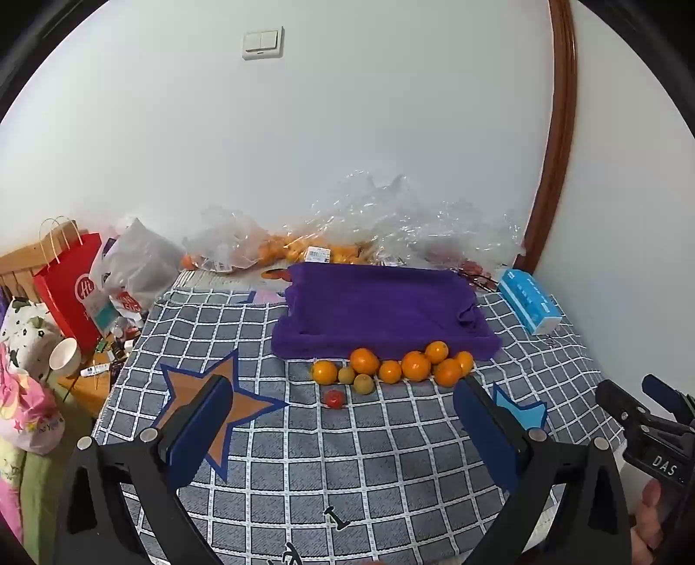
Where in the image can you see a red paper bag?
(72,287)

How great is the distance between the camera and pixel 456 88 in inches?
17.30

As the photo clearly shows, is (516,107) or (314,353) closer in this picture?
(314,353)

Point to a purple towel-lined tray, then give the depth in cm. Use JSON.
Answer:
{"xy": [382, 307], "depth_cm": 49.1}

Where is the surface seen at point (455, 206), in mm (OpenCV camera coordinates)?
(215, -184, 459)

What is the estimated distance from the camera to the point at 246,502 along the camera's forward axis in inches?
8.27

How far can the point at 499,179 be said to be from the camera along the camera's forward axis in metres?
0.584

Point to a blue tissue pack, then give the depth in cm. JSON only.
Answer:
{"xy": [530, 304], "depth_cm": 45.3}

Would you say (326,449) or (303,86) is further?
(303,86)

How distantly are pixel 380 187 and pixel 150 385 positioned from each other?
61.0 centimetres

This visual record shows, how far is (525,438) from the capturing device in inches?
2.47

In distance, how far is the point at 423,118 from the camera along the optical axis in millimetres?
491

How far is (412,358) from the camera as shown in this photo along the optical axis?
1.177ft

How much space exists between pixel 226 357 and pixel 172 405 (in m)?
0.113

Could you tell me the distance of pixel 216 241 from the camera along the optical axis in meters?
0.426

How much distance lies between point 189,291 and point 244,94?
447mm

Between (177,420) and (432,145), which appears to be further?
(432,145)

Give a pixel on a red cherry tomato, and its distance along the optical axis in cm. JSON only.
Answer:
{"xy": [333, 398], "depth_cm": 31.8}

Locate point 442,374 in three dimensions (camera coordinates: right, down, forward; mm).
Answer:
(141, 102, 351)

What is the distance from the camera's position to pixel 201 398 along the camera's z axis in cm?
8.4

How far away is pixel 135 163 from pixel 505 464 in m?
0.823
